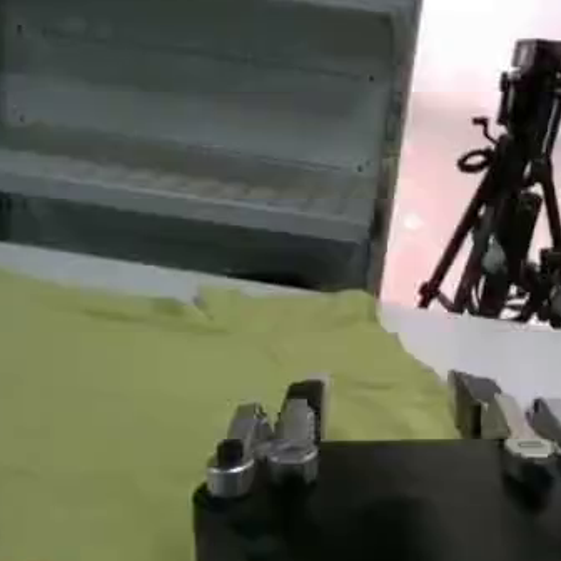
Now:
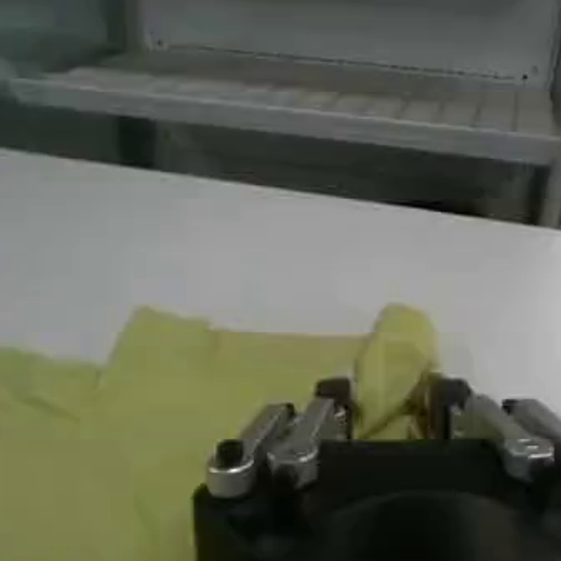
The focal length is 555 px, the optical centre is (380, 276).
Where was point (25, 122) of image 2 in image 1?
out of view
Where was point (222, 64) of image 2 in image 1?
[84, 144]
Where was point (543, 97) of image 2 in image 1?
[372, 187]
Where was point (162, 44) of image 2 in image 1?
[24, 121]
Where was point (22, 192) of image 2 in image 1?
out of view
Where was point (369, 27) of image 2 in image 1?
[226, 120]
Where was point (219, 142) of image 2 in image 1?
[79, 215]
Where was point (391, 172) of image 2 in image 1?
[245, 247]
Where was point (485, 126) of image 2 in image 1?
[313, 209]
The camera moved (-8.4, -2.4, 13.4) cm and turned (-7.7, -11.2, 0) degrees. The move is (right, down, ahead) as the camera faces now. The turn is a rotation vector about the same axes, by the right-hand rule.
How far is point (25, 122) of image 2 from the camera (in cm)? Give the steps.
Match in image 1: out of view, so can't triangulate
Depth by eye ≈ 97.9 cm
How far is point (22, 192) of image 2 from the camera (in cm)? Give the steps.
Match in image 1: out of view, so can't triangulate
Depth by eye ≈ 38.2 cm
